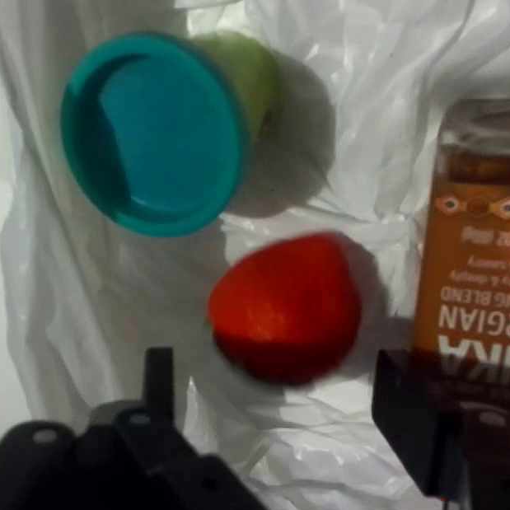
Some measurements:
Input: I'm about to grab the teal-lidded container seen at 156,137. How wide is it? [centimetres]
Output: That'd be about 5.0 cm.
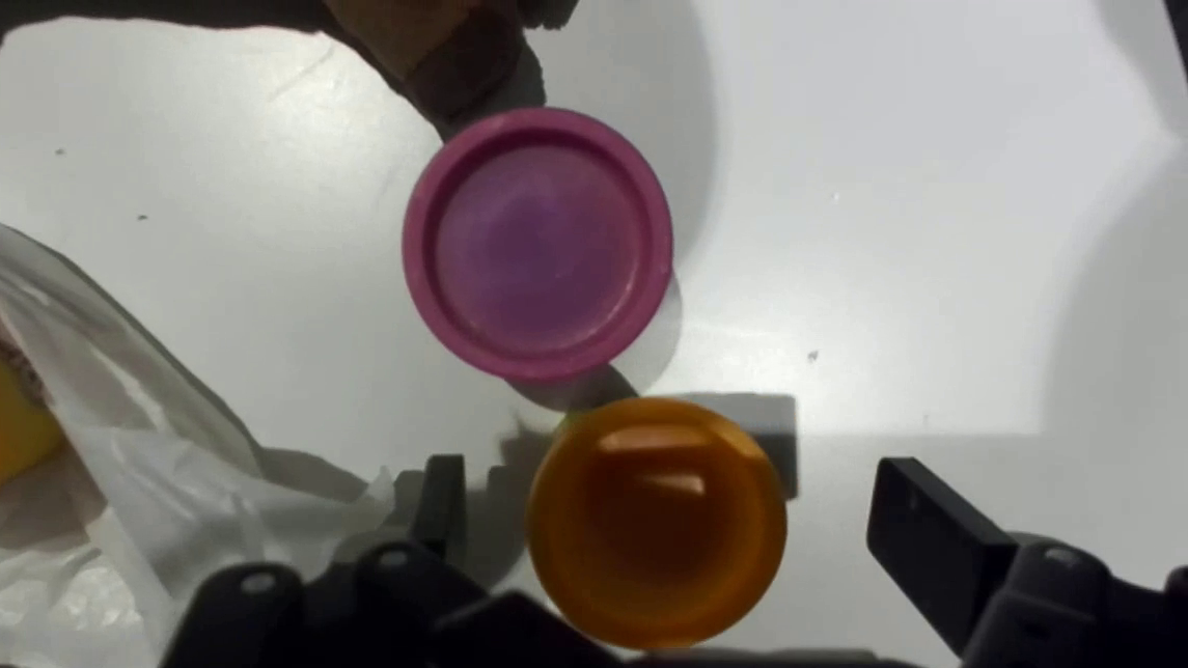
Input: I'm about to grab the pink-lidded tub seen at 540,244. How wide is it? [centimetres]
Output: That'd be about 5.1 cm.
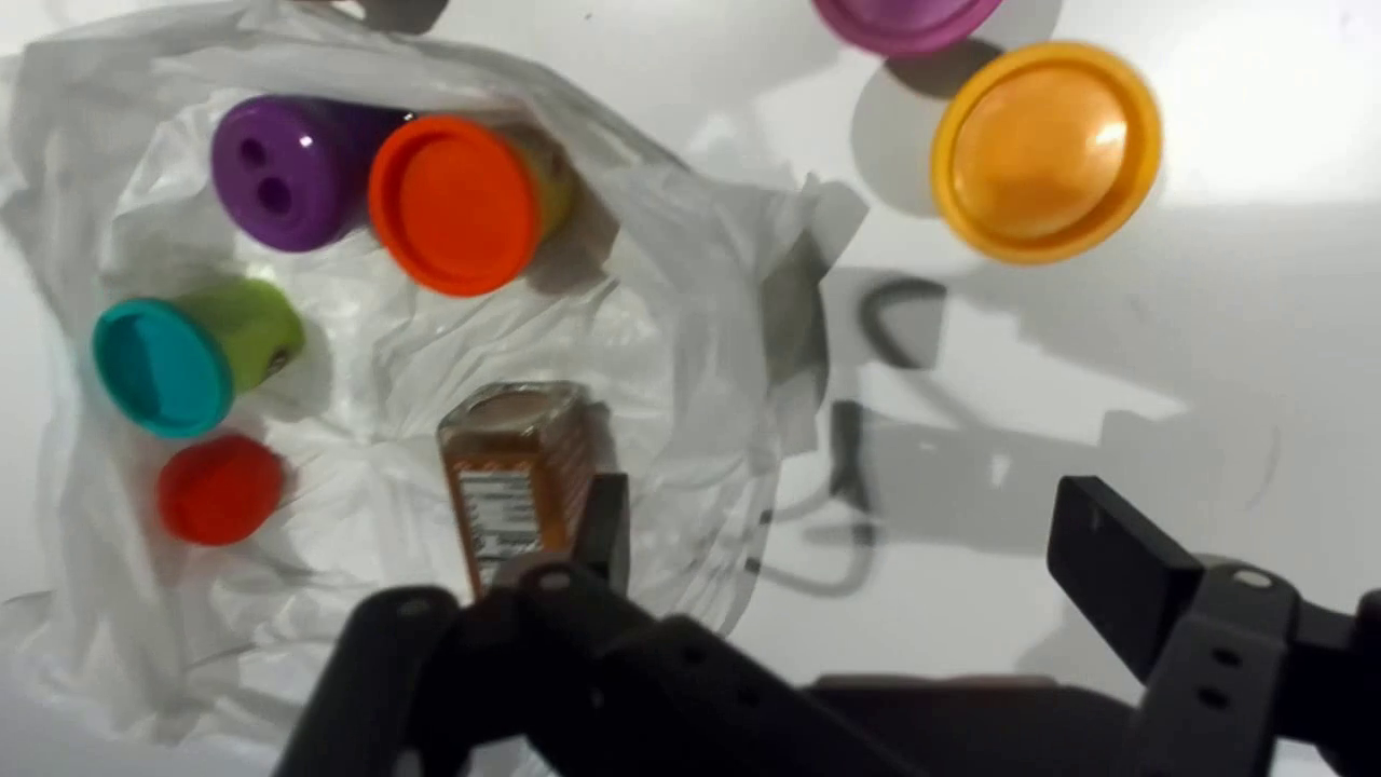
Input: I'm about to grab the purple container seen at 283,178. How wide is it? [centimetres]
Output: That'd be about 4.6 cm.
